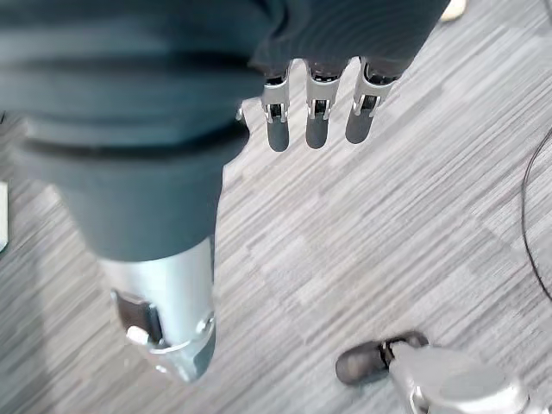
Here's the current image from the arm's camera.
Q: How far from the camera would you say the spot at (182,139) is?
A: 6.2 centimeters.
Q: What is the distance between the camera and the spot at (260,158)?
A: 78.5 centimeters.
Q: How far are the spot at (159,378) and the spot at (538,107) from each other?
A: 107.2 centimeters.
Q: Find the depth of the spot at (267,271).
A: 66.2 centimeters.
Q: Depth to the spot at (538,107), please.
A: 60.3 centimeters.
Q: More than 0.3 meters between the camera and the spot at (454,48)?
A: Yes.
